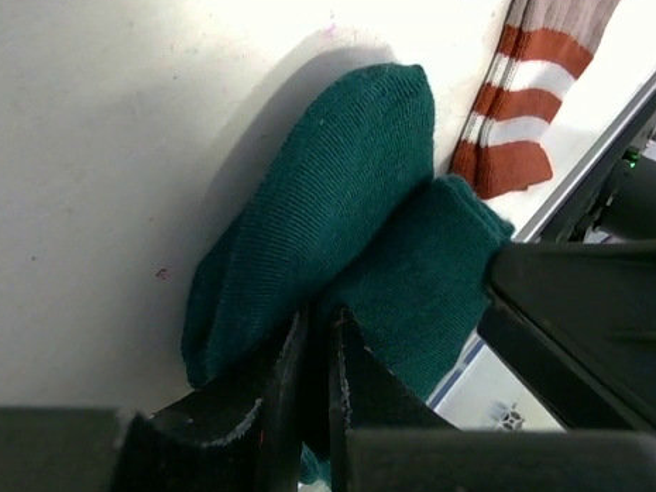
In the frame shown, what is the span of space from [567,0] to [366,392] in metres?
0.153

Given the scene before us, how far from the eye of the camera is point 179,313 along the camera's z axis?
0.115 m

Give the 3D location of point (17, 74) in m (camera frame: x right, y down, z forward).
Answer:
(-0.038, -0.021, 0.068)

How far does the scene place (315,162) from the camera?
0.359 feet

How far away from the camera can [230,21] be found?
8.9cm

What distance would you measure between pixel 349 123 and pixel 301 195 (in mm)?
18

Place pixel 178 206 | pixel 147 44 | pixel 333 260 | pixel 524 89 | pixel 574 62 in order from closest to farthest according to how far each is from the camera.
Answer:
1. pixel 147 44
2. pixel 178 206
3. pixel 333 260
4. pixel 524 89
5. pixel 574 62

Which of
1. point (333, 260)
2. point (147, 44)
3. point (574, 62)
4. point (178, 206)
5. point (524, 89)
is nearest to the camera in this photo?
point (147, 44)

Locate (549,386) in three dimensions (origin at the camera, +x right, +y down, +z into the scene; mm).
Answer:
(70, 44, 171)

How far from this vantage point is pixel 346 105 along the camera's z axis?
0.362ft

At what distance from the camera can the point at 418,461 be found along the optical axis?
0.104 ft

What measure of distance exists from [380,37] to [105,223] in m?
0.071

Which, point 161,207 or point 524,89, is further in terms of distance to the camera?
point 524,89

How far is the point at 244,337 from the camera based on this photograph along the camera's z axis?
0.378 feet

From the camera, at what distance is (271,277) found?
113 millimetres

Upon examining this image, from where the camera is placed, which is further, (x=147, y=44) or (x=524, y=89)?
(x=524, y=89)

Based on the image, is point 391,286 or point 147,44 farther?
point 391,286

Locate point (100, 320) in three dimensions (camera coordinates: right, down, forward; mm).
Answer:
(-40, 13, 99)

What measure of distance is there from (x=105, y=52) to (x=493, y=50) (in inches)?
5.08

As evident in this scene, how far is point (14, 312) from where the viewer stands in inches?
3.31

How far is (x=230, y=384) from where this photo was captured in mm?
90

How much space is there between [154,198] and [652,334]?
0.374 ft
